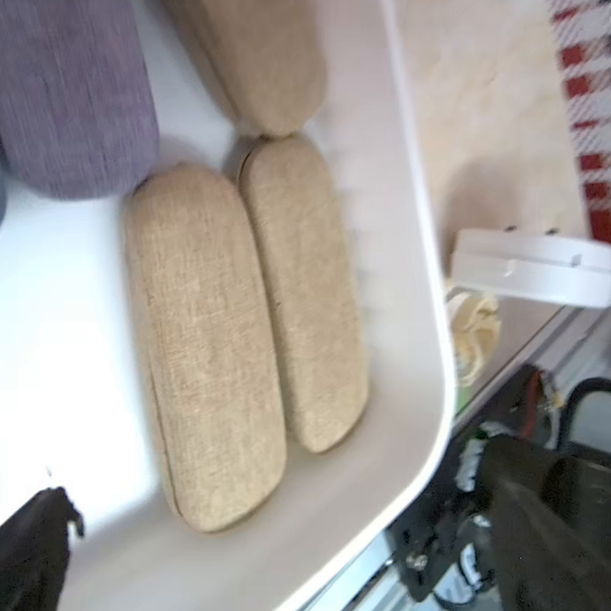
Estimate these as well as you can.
Input: Is the tan case @ (200, 311)'s width bigger than 6 inches?
Output: No.
Input: Estimate the actual length of the tan case @ (200, 311). Tell me briefly.
Output: 6 inches or so.
